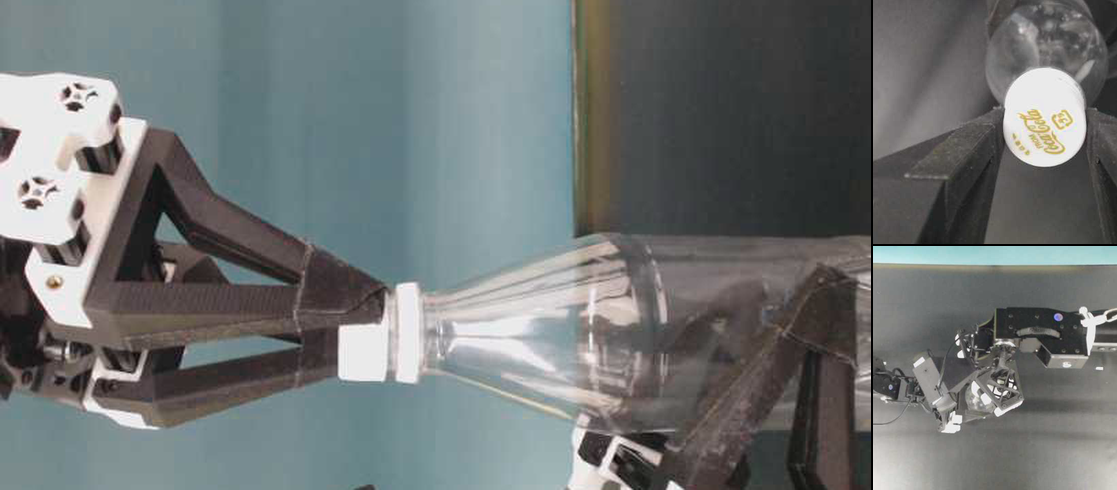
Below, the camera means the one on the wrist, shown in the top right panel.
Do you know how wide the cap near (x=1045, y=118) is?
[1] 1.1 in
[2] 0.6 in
1
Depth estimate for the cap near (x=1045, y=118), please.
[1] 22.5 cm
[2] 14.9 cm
2
